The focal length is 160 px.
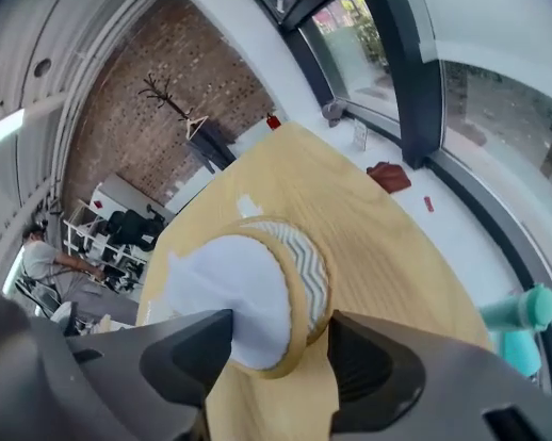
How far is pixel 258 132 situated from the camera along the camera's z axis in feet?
7.257

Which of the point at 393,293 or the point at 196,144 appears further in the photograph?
the point at 196,144

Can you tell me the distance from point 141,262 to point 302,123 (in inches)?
159.66

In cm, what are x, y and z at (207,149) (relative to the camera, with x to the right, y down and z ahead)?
(-91.8, -96.2, 200.5)

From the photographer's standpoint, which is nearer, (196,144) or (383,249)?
(383,249)

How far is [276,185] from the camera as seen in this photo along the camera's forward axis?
241 mm

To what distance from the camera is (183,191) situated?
2.686 meters

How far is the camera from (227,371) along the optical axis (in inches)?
4.70

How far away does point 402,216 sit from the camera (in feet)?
0.374

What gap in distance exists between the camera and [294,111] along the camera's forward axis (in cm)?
111.4

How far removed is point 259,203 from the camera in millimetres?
239

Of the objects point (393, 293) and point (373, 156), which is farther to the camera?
point (373, 156)

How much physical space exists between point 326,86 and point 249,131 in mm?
1452

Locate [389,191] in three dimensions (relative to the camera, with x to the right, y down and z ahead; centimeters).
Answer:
(38.5, -10.5, 48.4)

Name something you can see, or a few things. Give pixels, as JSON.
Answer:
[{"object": "white slipper", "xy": [254, 305]}]

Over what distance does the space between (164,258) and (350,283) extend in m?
0.457

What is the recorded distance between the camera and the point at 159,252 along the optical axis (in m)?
0.445

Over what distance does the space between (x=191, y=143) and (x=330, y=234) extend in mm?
2342
